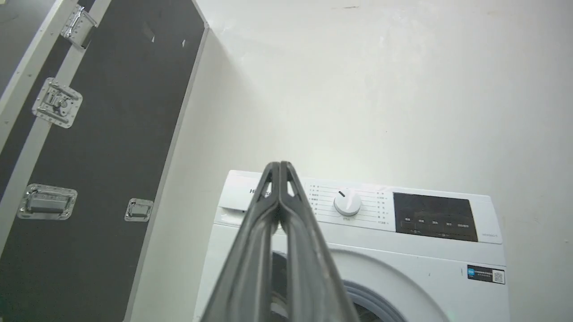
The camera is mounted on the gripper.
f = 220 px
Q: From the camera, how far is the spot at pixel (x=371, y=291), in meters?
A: about 0.419 m
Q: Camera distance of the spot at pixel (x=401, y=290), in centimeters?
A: about 41.0 cm
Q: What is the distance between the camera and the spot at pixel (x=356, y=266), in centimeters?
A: about 43.2 cm
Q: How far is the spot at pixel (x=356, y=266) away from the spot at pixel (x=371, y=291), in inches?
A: about 2.1 in
